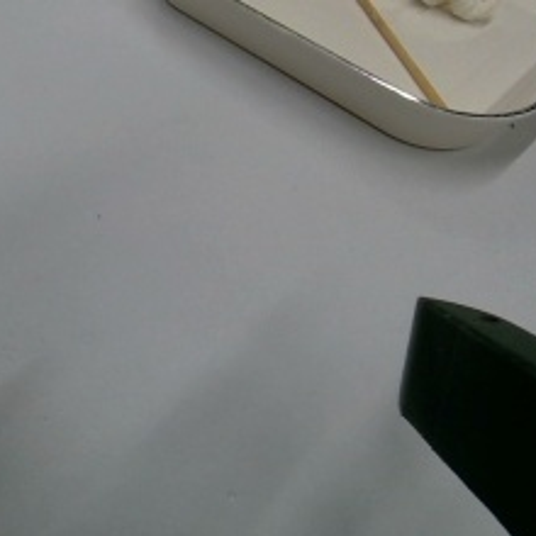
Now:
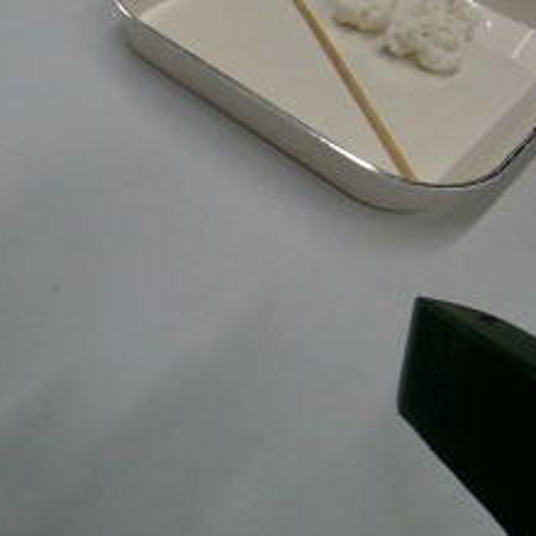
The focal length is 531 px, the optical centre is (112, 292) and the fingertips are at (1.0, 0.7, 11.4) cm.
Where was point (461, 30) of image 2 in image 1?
out of view
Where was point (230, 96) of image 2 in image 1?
[266, 36]
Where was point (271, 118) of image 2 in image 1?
[309, 54]
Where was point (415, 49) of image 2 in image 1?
[447, 1]
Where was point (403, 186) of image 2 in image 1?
[444, 115]
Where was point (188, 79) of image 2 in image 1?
[224, 24]
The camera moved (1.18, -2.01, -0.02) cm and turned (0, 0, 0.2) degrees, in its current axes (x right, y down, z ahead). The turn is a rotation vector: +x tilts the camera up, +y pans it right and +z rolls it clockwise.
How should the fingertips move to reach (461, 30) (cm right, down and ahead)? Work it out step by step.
In image 1: out of view, so can't triangulate
Depth by eye ~ 20.8 cm
Right of the camera ~ 13.8 cm
Down from the camera ~ -10.4 cm
Offset = (right, down, depth) - fingertips = (13.8, -10.4, 20.8) - (1.0, 0.7, 11.4) = (12.8, -11.1, 9.4) cm
Is that point where the fingertips would close? no
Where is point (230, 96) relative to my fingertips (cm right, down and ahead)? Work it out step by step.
In image 1: (266, 36)
Lens distortion: small
Corrected for the turn = (266, 36) rotated by (0, 0, -0.2) degrees = (265, 35)
Parallax in y = 35 - 96 = -61 px
Pixels from centre = 35 - 292 = -257 px
Depth = (focal length * move down - pixels from centre * move ahead) / parallax = (531 * (-2.01) - (-257) * (-0.02)) / (-61) = (-1067.31 - 5.14) / (-61) = -1072.45 / (-61) = 17.6 cm
Right of the camera = (x - centre x) * depth / focal length = (230 - 112) * 17.6 / 531 = 3.9 cm
Down from the camera = (y - centre y) * depth / focal length = (96 - 292) * 17.6 / 531 = -6.5 cm
Offset = (right, down, depth) - fingertips = (3.9, -6.5, 17.6) - (1.0, 0.7, 11.4) = (2.9, -7.2, 6.2) cm
Is that point where the fingertips would close? no
